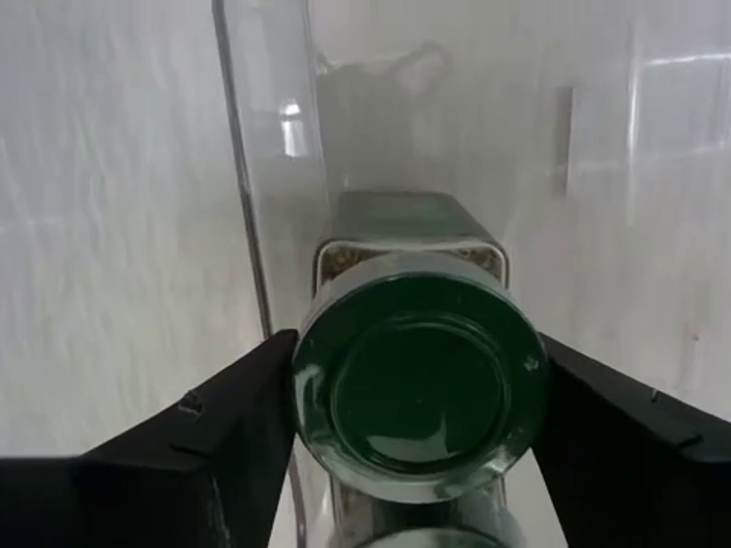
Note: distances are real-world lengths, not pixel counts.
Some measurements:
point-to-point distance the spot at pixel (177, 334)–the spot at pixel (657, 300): 19.6 cm
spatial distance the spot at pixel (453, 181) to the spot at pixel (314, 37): 7.1 cm
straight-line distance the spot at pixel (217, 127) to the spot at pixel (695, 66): 17.3 cm
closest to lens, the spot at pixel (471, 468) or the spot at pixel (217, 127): The spot at pixel (471, 468)
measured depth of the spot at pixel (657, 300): 20.0 cm
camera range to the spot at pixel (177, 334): 20.3 cm
